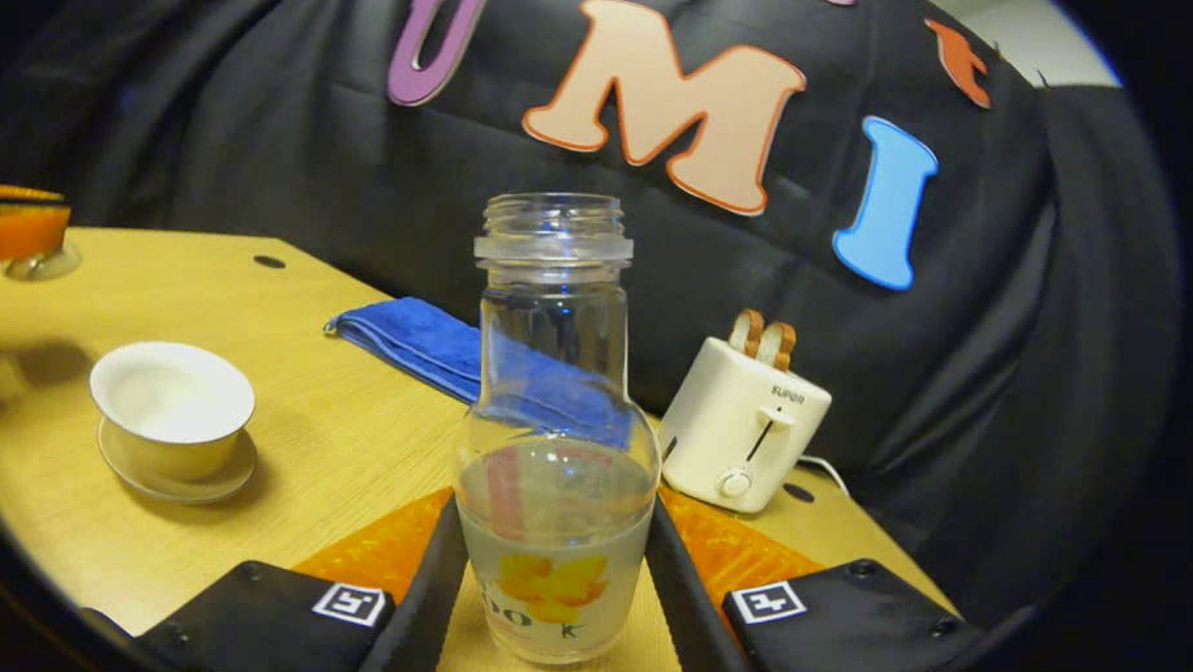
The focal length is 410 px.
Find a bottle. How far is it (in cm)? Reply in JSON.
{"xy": [556, 379], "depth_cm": 9.4}
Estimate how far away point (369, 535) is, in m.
0.094
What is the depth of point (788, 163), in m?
0.495
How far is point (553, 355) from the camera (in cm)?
9.3
